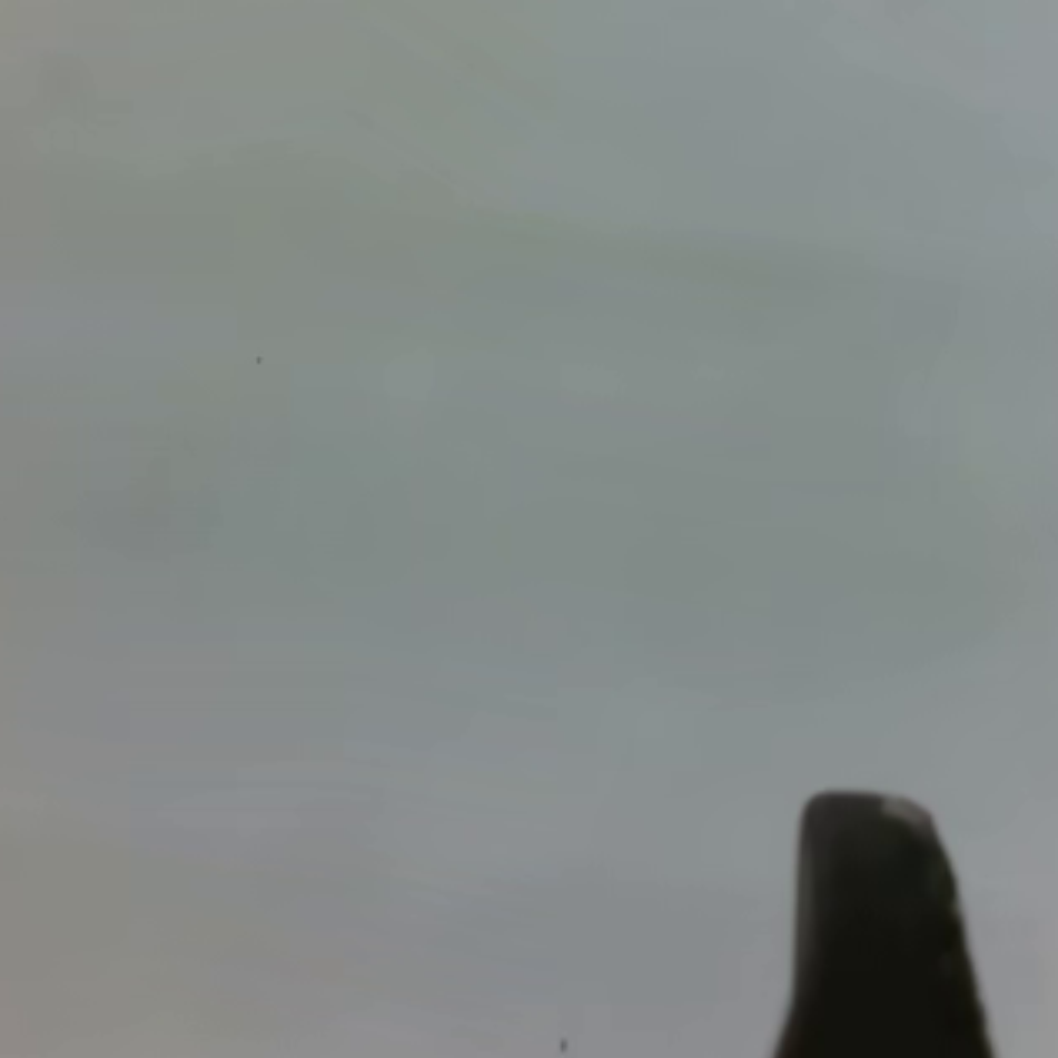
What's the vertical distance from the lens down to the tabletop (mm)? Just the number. 461
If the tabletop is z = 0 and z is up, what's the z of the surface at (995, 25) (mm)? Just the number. 0
